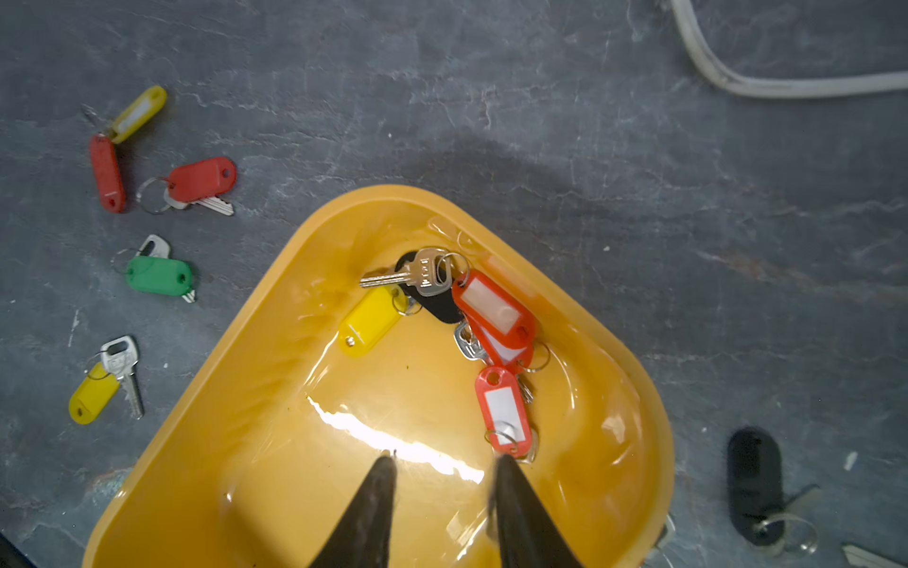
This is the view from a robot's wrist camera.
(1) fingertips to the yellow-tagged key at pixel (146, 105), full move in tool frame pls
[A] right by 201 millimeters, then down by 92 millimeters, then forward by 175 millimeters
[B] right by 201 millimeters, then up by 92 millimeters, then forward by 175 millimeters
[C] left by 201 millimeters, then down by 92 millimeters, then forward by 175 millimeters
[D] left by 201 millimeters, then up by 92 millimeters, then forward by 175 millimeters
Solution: [D]
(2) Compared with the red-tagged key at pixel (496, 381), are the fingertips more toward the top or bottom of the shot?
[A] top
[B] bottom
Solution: [B]
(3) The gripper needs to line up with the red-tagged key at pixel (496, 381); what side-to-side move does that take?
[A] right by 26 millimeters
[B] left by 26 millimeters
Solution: [A]
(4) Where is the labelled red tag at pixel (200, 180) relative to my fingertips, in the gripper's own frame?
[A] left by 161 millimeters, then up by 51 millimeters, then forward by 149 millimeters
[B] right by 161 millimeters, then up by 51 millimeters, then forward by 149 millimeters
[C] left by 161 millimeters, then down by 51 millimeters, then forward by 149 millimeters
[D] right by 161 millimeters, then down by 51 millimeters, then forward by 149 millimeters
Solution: [A]
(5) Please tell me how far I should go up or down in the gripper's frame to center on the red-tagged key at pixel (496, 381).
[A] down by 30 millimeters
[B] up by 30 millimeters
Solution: [A]
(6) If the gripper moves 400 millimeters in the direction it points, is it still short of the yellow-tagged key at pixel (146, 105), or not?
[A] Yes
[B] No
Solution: [B]
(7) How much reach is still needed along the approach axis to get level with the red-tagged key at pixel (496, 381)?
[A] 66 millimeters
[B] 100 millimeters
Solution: [A]
